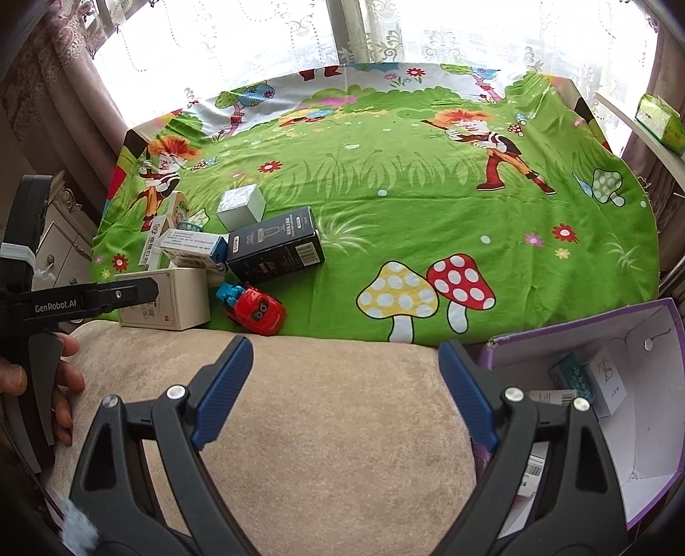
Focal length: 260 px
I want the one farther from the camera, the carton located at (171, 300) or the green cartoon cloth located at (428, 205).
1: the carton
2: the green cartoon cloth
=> 2
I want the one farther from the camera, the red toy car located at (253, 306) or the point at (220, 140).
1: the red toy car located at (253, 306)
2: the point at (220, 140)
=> 2
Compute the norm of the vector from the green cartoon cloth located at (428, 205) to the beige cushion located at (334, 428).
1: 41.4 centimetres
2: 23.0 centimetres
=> 2
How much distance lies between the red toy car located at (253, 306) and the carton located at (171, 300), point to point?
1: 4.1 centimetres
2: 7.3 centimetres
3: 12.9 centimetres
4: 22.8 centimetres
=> 2
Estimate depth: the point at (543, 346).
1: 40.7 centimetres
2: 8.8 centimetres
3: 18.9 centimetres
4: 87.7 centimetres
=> 3
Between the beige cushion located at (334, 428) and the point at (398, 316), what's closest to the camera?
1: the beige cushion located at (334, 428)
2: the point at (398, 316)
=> 1
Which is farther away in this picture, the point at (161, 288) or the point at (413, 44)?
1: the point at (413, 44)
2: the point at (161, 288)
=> 1
